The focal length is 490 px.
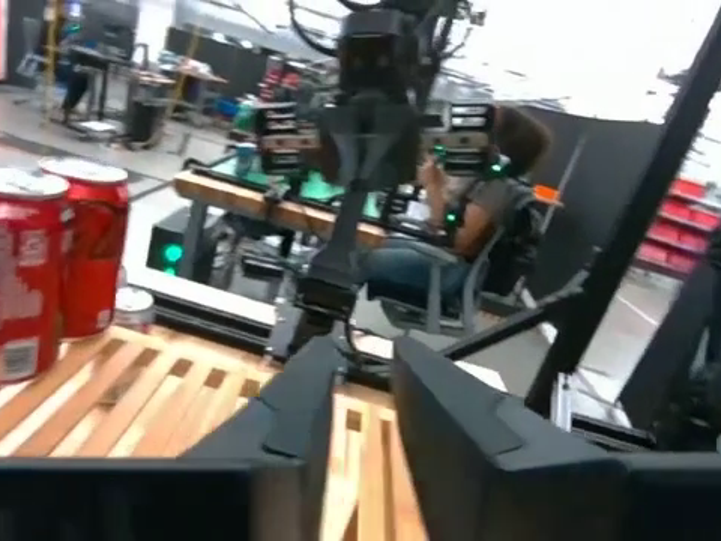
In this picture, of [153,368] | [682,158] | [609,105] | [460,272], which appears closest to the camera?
[153,368]

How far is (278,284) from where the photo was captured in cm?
265.2

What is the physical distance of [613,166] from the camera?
3528mm

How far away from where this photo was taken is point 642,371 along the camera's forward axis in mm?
2741

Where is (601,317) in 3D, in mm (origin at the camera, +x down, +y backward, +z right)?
(68, -721, 344)

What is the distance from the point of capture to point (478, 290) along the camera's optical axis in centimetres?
210.5

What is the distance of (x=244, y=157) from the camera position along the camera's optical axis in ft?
6.248

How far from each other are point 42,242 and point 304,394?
0.811 ft

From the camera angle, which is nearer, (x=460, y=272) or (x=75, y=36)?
(x=460, y=272)

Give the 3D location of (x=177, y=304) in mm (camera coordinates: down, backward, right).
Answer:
(56, -778, -300)

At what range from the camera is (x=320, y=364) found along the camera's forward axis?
88 millimetres

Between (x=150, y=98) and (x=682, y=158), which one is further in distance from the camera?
(x=150, y=98)

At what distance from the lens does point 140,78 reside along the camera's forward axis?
480.1 cm

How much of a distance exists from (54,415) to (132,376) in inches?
2.47

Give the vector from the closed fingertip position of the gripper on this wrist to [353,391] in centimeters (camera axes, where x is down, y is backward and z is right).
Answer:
(15.9, -61.2, -1.3)

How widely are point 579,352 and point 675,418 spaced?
0.742 feet

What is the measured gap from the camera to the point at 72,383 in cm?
30.5

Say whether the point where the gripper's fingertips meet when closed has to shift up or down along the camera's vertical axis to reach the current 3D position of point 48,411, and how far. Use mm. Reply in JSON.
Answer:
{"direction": "down", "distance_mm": 65}

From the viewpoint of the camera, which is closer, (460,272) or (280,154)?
(280,154)

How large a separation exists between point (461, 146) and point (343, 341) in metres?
0.479

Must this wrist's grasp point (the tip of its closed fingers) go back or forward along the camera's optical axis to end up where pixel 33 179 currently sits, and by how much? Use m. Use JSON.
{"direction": "forward", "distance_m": 0.157}

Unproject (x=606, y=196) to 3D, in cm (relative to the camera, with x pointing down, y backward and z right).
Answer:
(-51.9, -352.8, 170.8)

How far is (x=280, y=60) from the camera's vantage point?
4.897 meters

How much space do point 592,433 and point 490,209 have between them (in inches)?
48.64

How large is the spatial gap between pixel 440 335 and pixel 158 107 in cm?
430.9

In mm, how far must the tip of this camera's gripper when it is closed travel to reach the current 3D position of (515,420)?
46

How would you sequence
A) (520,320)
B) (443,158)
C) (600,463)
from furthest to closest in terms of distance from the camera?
(520,320) → (443,158) → (600,463)
